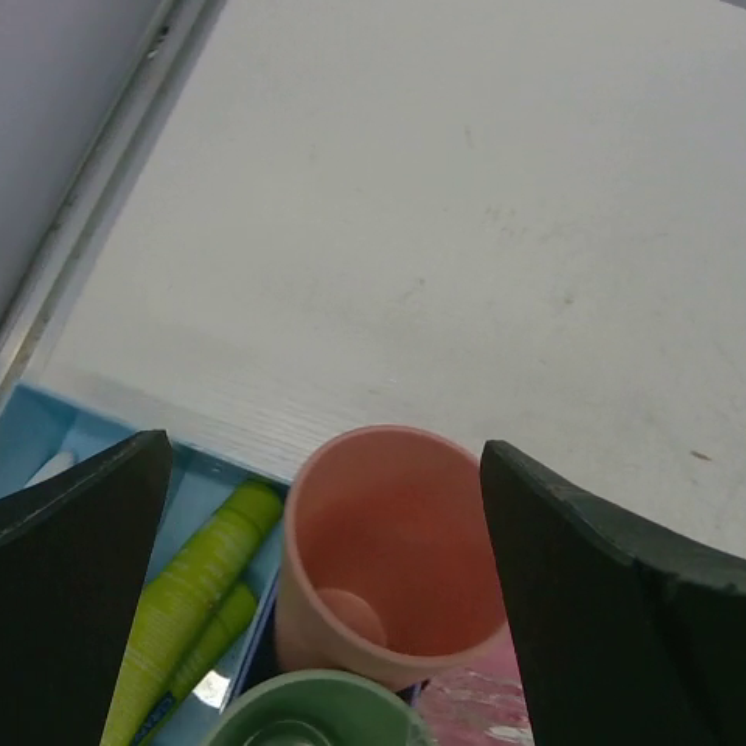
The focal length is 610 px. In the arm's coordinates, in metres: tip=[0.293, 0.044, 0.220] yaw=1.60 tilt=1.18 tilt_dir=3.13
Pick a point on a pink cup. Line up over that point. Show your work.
Pink cup: pixel (389, 594)
Spot straight below the gripper: (314, 486)
Error right in the image ≈ 0.041 m
Error up in the image ≈ -0.042 m
Image right, in the arm's axes = (cos(yaw), sin(yaw)) = (cos(1.60), sin(1.60)) = (-0.029, 1.000)
Image up, in the arm's axes = (-sin(yaw), cos(yaw)) = (-1.000, -0.029)
Move = error right · image right + error up · image up = 0.041 · (-0.029, 1.000) + (-0.042) · (-1.000, -0.029) = (0.041, 0.042) m
Target = tip + move = (0.293, 0.044) + (0.041, 0.042) = (0.334, 0.086) m
Length of the move = √(0.041² + 0.042²) = 0.059 m
Lined up already (within 0.02 m)? 0.059 ≥ 0.02, so no
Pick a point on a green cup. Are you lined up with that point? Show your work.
Green cup: pixel (303, 707)
Spot straight below the gripper: (314, 486)
Error right in the image ≈ -0.001 m
Error up in the image ≈ -0.081 m
Image right, in the arm's axes = (cos(yaw), sin(yaw)) = (cos(1.60), sin(1.60)) = (-0.029, 1.000)
Image up, in the arm's axes = (-sin(yaw), cos(yaw)) = (-1.000, -0.029)
Move = error right · image right + error up · image up = -0.001 · (-0.029, 1.000) + (-0.081) · (-1.000, -0.029) = (0.081, 0.001) m
Target = tip + move = (0.293, 0.044) + (0.081, 0.001) = (0.374, 0.045) m
Length of the move = √(0.081² + 0.001²) = 0.081 m
Lined up (within 0.02 m)? 0.081 ≥ 0.02, so no
